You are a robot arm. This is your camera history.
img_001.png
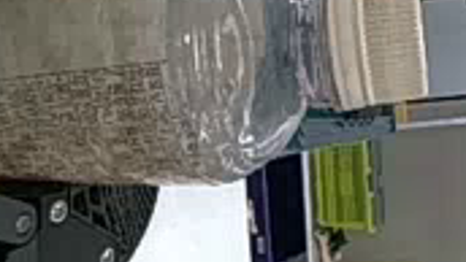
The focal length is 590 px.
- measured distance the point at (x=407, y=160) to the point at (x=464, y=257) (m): 0.4
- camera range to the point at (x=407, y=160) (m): 2.3
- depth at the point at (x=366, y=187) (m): 2.0
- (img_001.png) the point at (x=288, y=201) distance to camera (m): 2.2
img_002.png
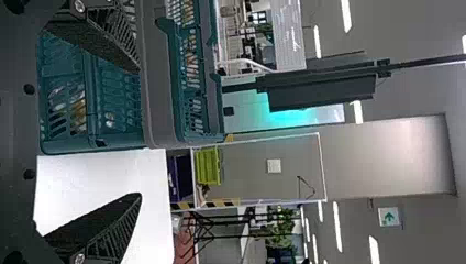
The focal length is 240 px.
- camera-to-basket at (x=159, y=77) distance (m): 0.3
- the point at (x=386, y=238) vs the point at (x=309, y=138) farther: point at (x=386, y=238)
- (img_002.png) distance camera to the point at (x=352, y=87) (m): 1.6
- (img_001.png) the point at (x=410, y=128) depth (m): 2.3
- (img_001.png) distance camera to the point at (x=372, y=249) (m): 2.4
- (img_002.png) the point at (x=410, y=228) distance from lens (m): 2.8
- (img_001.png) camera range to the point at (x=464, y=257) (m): 2.2
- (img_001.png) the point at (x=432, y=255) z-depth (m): 2.2
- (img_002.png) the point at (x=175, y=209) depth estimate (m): 2.4
